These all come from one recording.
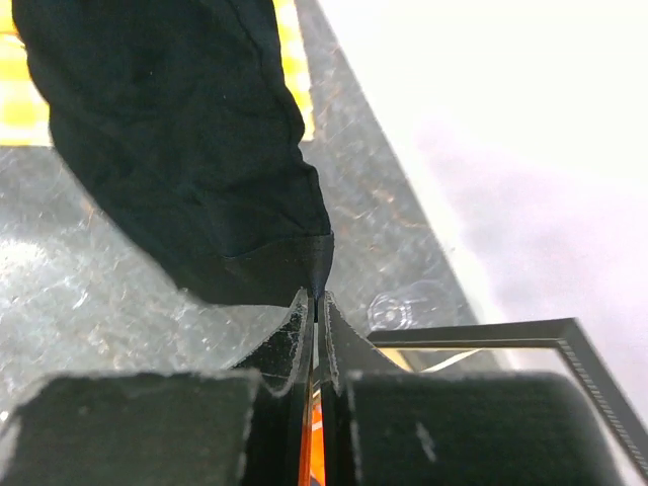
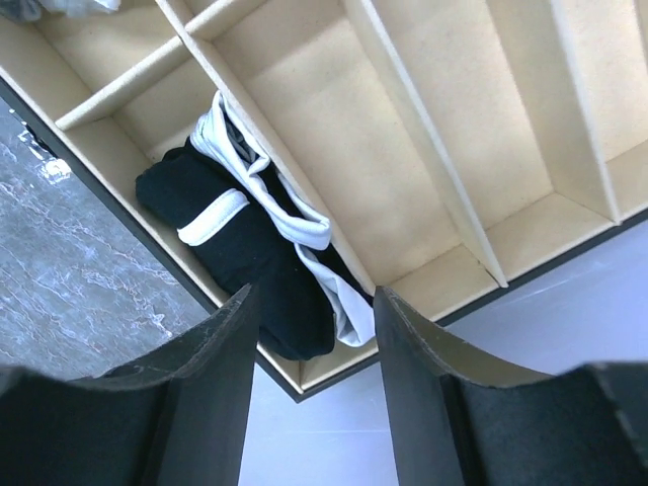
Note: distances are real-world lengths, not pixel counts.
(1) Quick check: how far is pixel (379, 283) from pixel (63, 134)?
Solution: about 17.2 cm
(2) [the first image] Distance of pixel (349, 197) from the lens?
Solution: about 55.4 cm
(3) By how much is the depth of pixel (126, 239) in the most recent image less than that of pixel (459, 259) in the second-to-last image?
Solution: 38.9 cm
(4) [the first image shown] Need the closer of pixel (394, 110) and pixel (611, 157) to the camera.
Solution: pixel (611, 157)
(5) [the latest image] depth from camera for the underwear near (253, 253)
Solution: about 16.7 cm
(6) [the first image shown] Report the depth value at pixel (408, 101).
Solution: about 56.7 cm
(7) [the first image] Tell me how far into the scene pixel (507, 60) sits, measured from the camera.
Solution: about 42.7 cm
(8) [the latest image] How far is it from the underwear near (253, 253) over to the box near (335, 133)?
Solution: about 7.5 cm
